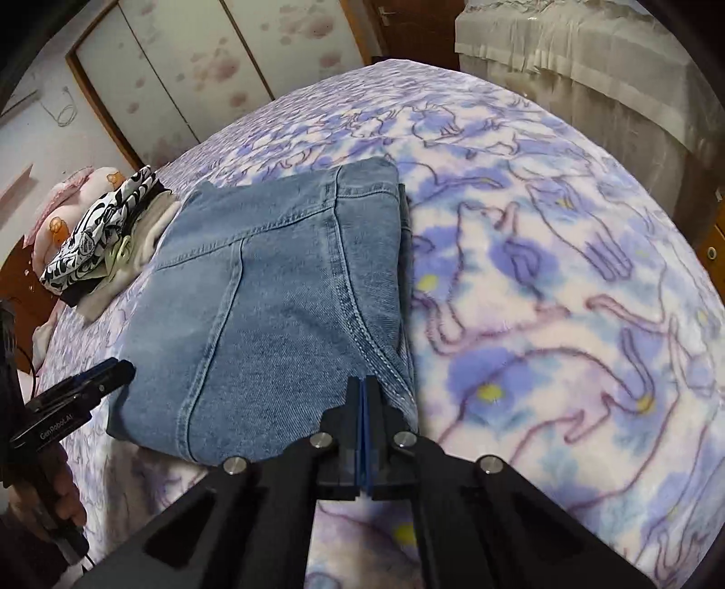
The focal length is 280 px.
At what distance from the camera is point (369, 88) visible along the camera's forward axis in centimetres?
53.2

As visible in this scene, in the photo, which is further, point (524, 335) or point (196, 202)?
point (196, 202)

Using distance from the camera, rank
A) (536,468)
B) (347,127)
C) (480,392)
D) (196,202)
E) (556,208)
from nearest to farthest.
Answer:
(536,468), (480,392), (556,208), (196,202), (347,127)

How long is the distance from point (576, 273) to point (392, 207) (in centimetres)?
13.5

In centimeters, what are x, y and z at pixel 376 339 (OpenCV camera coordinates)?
(0.6, 1.3, 13.7)

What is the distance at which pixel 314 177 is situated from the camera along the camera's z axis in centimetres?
23.2

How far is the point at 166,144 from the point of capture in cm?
155.8

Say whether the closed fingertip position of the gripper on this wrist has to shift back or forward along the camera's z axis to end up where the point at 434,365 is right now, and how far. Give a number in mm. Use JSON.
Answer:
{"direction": "forward", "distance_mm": 20}

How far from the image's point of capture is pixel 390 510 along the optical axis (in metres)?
0.116

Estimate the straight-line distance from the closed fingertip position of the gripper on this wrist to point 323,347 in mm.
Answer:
34

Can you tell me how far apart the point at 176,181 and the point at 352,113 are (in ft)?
2.562

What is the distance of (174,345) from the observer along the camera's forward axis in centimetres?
17.7

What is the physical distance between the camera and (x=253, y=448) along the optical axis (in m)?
0.123

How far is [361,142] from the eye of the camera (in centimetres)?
30.7

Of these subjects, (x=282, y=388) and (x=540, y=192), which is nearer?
(x=282, y=388)

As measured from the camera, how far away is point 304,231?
0.663 feet

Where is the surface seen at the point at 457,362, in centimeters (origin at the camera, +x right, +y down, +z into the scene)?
(5.2, 2.7, 14.5)

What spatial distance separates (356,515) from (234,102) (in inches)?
90.73

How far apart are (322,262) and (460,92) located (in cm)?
43.1

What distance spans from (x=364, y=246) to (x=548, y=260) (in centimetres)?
12.3

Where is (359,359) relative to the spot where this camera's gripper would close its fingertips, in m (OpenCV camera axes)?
(-0.003, -0.013, 0.007)

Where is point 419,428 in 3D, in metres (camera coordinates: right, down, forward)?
(0.029, 0.060, 0.134)

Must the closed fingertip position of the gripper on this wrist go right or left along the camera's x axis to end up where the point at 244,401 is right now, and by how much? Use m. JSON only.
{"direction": "left", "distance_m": 0.068}

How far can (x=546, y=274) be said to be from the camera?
0.487 ft

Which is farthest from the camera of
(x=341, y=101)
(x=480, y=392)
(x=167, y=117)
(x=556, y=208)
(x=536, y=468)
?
(x=167, y=117)

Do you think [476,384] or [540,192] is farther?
[540,192]

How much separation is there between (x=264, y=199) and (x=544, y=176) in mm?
270
